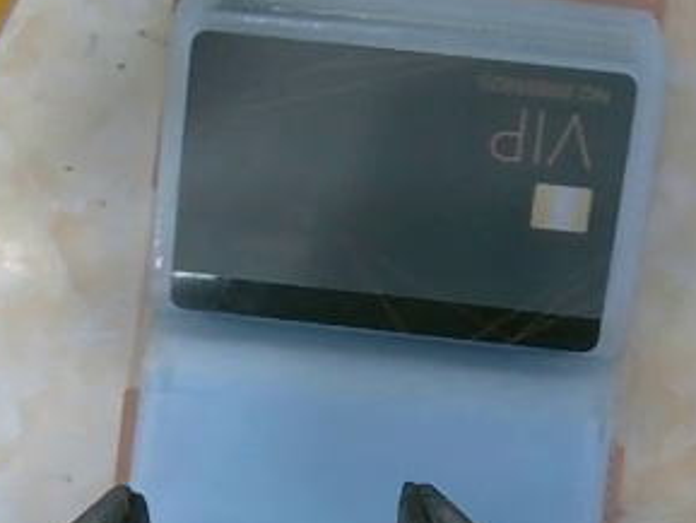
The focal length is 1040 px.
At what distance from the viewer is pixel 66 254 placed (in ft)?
0.734

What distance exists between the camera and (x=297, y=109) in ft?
0.670

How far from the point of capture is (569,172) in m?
0.205

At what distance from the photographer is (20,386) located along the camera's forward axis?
0.219 metres

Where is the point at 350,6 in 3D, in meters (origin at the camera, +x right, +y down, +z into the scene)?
(0.000, -0.049, 0.209)

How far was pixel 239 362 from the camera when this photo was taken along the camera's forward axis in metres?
0.208

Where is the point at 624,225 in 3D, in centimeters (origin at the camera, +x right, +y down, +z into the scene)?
(5.3, -0.6, 20.6)

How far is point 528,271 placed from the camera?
0.676 feet

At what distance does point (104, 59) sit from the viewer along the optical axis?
23.0 cm

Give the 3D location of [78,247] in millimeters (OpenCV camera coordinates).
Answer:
(-58, -3, 224)

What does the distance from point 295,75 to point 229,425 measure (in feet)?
0.228

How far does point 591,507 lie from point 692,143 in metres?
0.081

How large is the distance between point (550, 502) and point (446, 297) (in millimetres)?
46

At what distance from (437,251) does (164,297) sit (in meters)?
0.055

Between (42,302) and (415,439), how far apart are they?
0.085m

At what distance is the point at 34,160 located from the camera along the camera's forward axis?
22.6 cm

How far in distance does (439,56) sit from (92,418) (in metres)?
0.103

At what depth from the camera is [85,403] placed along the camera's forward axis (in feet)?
0.719
